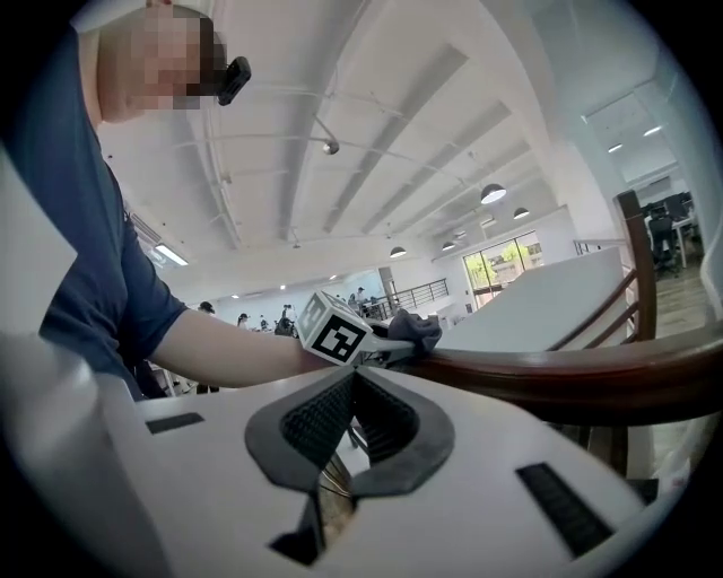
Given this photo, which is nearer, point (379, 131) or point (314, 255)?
point (379, 131)

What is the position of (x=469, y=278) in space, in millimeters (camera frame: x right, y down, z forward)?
(4679, -303, 6566)

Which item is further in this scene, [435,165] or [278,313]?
[278,313]

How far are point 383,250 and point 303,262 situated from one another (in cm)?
284.8

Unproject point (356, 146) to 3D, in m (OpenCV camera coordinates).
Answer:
(-0.044, -1.859, 1.910)

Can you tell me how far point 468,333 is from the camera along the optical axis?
65.70 inches

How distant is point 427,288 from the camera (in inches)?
256.69

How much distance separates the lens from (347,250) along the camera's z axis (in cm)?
562.3

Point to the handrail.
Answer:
[588,378]

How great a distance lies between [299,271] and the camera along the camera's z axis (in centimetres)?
500.1

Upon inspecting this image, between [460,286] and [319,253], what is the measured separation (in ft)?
18.89

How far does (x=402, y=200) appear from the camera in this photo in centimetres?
437.4

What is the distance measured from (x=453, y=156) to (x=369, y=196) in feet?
7.41

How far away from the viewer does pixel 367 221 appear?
557.5cm

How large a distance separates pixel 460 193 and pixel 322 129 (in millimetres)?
4142

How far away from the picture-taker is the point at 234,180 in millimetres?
2339

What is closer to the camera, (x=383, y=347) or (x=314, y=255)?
(x=383, y=347)

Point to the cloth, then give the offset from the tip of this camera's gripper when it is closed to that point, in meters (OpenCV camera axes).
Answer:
(414, 329), offset (0.101, 0.023, 0.177)

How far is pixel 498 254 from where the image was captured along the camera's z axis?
5479 mm
